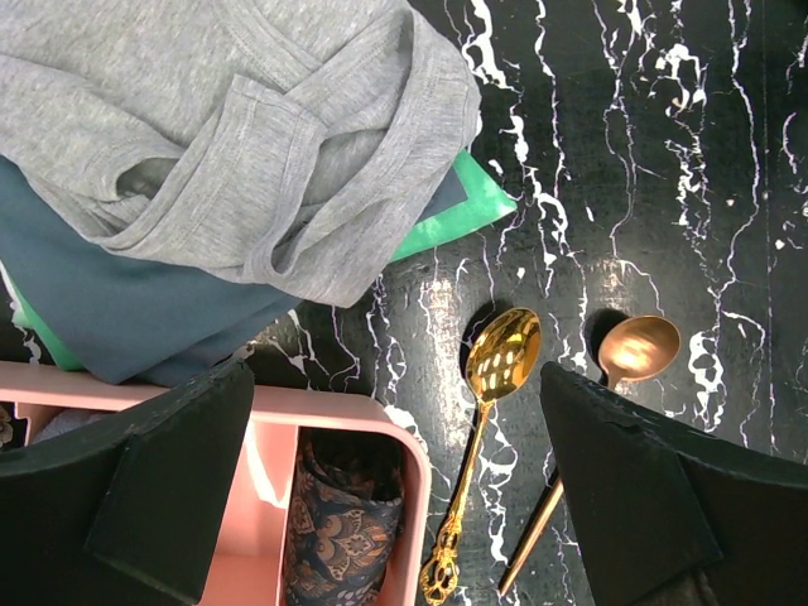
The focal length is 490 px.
> What is the remaining forward travel for the fingers to reach the gold spoon located at column 503, row 354? (Unit: centimetres) Leave out the unit.
8.4
> How far to the left or right of where the gripper is pointing is the pink tray located at column 245, row 571? (Unit: centimetres)
9.4 left
> The distance from the gripper fingertips to the light grey cloth located at column 261, row 142 is what? (Unit: centimetres) Leave out the unit.
14.6
> Does the gold spoon located at column 503, row 354 appear on the right-hand side relative to the gripper? Yes or no?
Yes
